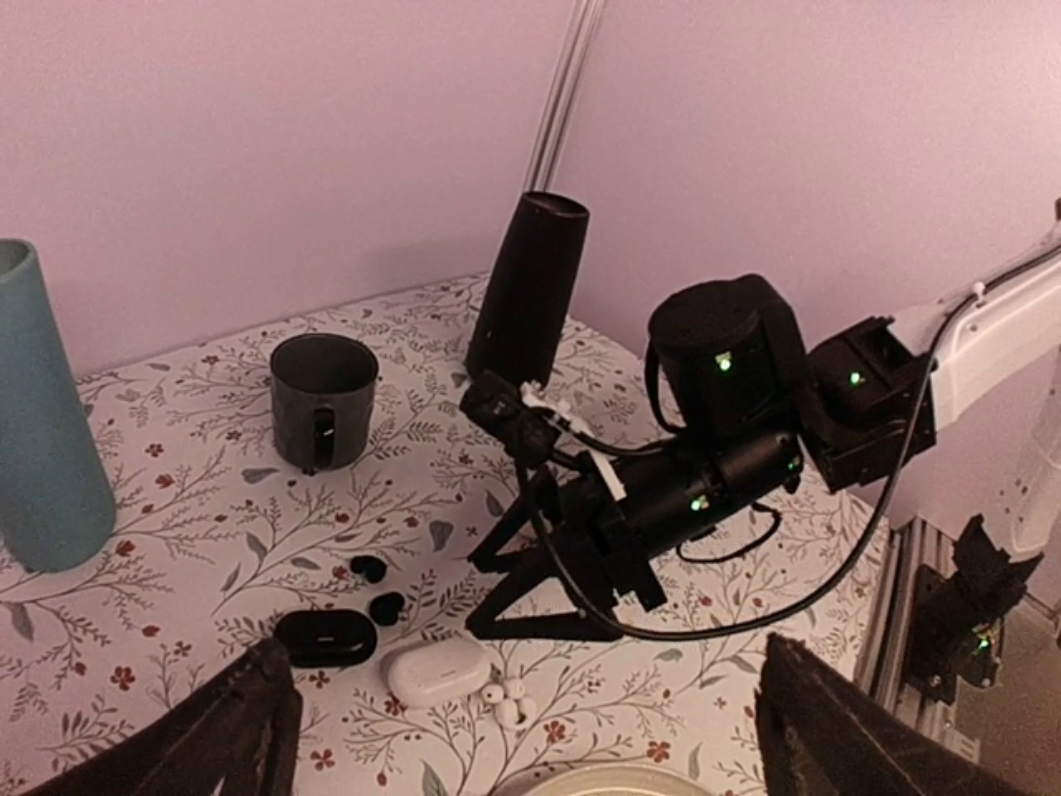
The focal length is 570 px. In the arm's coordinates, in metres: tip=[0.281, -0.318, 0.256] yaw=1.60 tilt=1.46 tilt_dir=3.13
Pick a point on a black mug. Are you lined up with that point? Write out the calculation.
Black mug: at (325, 373)
Spot straight below the gripper: below the picture
Offset right in the picture: about -0.130 m
Offset up in the picture: about 0.360 m
Picture right, in the arm's axes = (cos(yaw), sin(yaw)) = (cos(1.60), sin(1.60)) = (-0.029, 1.000)
Picture up, in the arm's axes = (-sin(yaw), cos(yaw)) = (-1.000, -0.029)
Move = offset right * picture right + offset up * picture up = -0.130 * (-0.029, 1.000) + 0.360 * (-1.000, -0.029) = (-0.356, -0.140) m
Goal = tip + move = (0.281, -0.318) + (-0.356, -0.140) = (-0.075, -0.458) m
Distance to move = sqrt((-0.356)^2 + (-0.140)^2) = 0.383 m
Lined up (within 0.02 m)? 0.383 >= 0.02, so no
